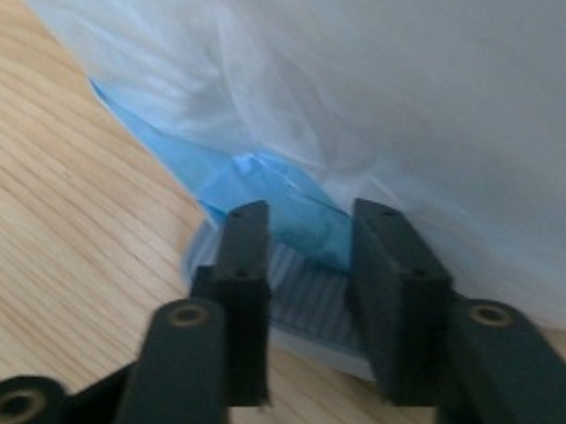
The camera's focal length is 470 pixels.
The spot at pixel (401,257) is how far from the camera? The depth is 0.080 m.
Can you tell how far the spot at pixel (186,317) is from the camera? Roughly 0.070 m from the viewpoint.
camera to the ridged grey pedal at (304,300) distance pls I'd estimate 0.111 m.
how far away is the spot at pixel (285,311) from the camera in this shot The depth is 0.108 m.
